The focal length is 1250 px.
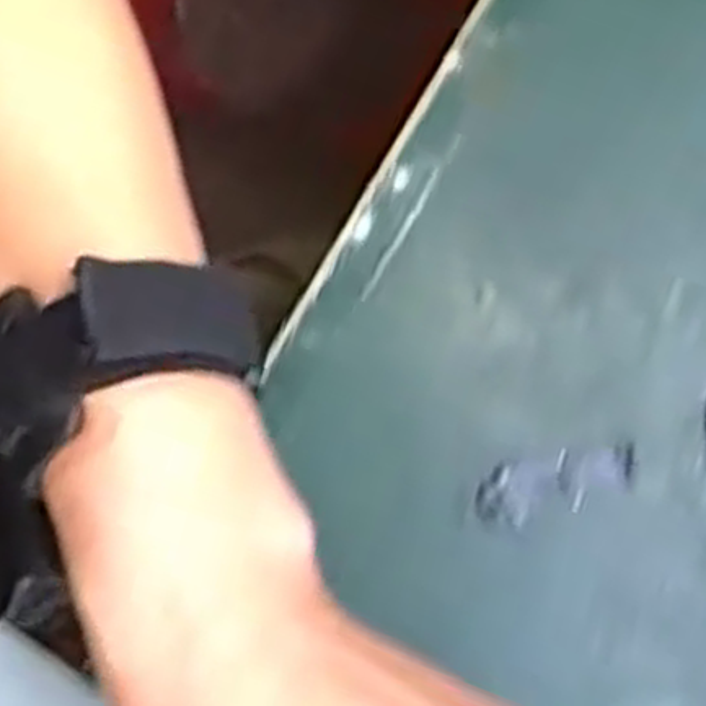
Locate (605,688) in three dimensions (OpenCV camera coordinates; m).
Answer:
(0.061, 0.081, 0.322)

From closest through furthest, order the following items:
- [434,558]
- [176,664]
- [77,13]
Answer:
1. [176,664]
2. [77,13]
3. [434,558]

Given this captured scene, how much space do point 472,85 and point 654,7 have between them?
0.057 meters

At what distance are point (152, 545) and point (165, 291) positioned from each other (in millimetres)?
51

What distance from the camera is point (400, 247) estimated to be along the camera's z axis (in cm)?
33.7

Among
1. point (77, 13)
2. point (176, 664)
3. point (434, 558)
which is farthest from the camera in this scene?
point (434, 558)

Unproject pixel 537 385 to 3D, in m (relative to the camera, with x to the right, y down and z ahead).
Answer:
(0.047, 0.008, 0.330)

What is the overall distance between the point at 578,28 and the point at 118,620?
0.682 feet

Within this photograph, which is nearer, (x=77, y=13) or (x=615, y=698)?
(x=77, y=13)

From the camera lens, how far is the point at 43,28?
26.6cm

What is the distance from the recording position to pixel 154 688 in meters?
0.236

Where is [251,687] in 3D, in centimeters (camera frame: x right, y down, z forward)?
(-1.9, 6.1, 23.6)

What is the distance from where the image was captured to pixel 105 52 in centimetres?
27.5

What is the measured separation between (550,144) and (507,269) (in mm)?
37

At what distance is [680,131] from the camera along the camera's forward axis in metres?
0.346

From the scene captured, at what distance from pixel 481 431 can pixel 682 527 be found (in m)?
0.055

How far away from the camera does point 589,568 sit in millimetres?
324

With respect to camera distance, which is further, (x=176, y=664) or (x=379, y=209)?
(x=379, y=209)

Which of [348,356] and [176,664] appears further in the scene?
[348,356]

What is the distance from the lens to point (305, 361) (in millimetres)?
330

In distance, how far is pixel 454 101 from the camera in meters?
0.340

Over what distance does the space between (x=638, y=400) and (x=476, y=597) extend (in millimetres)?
65

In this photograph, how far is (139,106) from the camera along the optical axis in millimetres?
277
